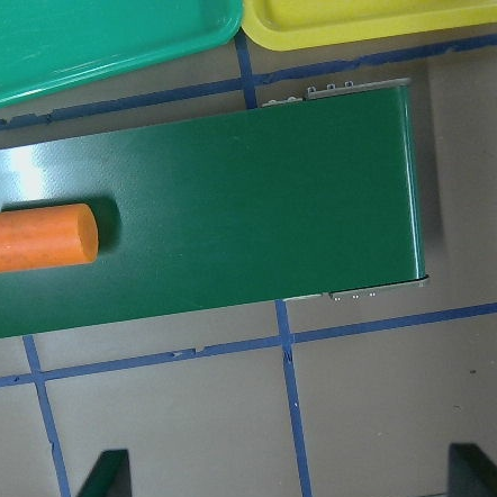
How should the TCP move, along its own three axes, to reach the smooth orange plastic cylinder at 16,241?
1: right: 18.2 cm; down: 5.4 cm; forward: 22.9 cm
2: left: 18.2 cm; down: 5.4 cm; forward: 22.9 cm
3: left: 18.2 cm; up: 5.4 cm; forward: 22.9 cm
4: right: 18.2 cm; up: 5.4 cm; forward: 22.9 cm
3: left: 18.2 cm; up: 5.4 cm; forward: 22.9 cm
